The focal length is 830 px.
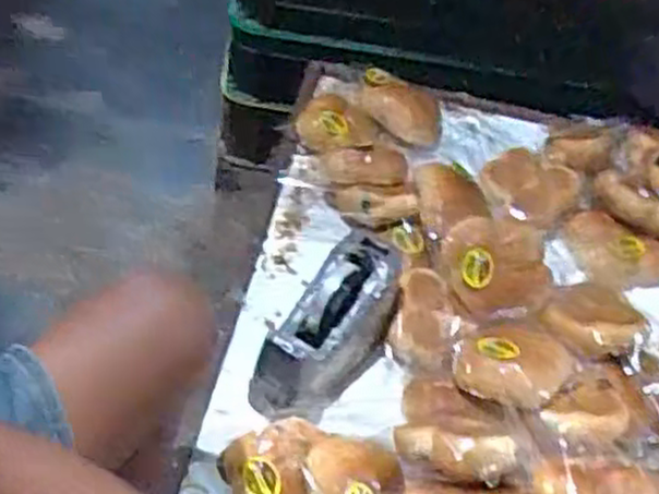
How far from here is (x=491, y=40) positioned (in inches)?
50.11

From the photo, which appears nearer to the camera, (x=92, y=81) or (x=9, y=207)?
(x=9, y=207)

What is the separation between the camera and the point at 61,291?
47.48 inches

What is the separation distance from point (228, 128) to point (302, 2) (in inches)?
10.82

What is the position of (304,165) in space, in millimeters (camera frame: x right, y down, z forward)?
(-34, -108, 1104)

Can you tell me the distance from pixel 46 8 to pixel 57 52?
179mm

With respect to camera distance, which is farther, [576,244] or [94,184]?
[94,184]

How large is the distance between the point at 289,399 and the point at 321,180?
1.034 feet

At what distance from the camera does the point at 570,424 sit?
810 millimetres

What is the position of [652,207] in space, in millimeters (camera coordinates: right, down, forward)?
(382, -47, 1049)

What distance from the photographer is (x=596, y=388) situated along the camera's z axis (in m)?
0.85

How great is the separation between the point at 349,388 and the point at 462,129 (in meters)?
0.47

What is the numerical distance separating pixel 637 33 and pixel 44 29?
1.13 meters

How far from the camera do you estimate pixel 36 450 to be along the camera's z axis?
41.9 centimetres

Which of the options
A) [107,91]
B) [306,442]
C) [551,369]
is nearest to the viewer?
[306,442]

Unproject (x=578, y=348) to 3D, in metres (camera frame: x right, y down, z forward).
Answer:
(0.255, 0.106, 0.900)

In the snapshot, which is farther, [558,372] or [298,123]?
[298,123]

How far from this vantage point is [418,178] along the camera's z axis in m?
1.00

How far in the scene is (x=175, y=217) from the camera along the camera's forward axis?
4.196ft

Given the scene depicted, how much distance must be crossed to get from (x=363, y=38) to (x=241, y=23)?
0.18 m

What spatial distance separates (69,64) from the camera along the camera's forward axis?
61.93 inches

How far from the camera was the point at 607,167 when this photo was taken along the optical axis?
109.0 cm

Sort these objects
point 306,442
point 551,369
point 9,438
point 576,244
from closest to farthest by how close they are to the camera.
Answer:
point 9,438, point 306,442, point 551,369, point 576,244
